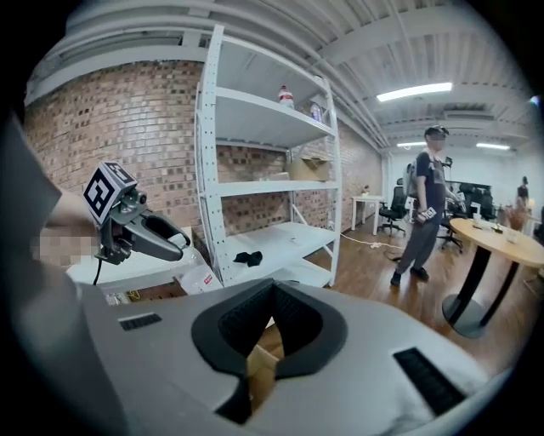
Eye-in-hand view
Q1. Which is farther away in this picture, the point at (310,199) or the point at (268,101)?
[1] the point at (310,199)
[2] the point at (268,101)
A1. 1

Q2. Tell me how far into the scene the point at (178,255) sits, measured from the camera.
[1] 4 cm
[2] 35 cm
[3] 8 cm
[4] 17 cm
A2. 4

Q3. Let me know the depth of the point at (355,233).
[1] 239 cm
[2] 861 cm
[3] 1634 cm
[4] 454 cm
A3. 1

